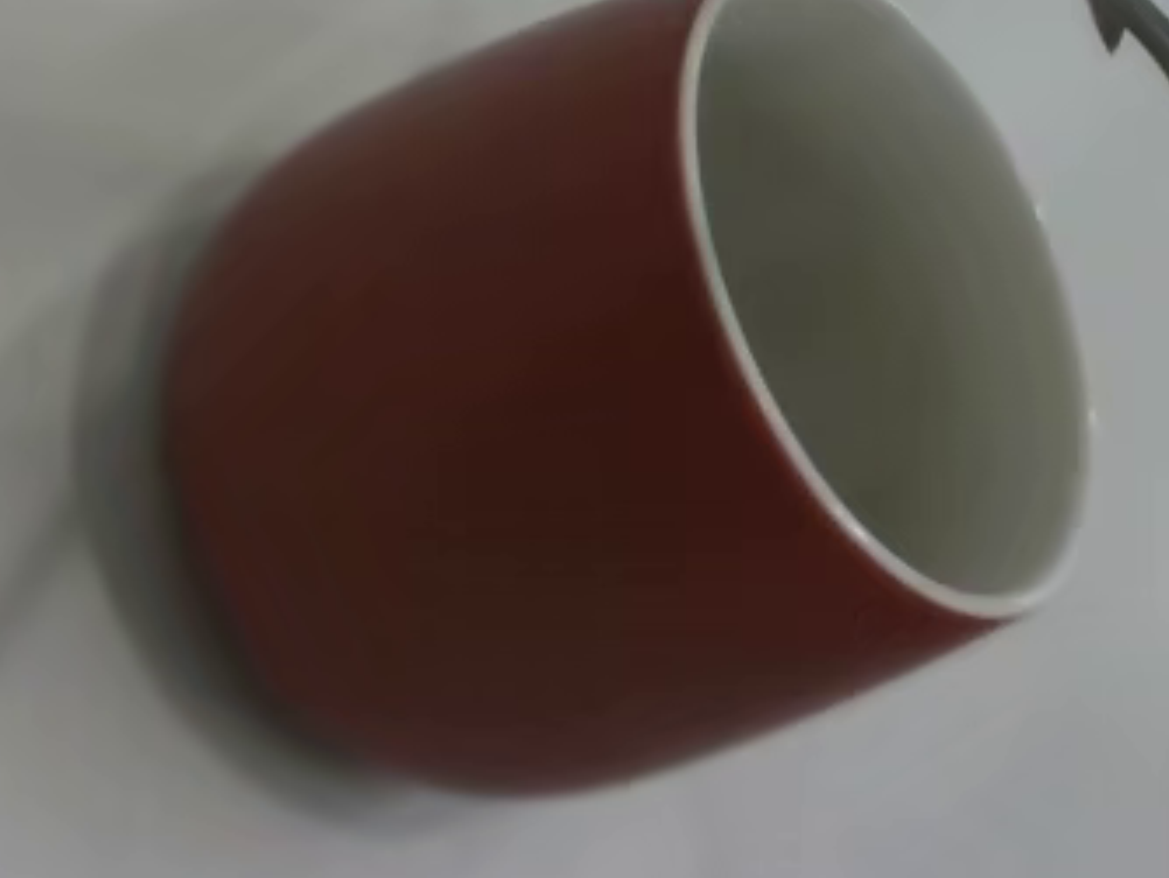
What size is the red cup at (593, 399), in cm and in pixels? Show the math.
Real size ≈ 11.3 cm
Opposite edges: (192, 550), (1040, 232)
Apparent size = √((1040 − 192)² + (550 − 232)²) = 906 px
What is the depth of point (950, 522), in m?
0.26
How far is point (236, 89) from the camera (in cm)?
29.8
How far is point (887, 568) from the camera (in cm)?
21.9
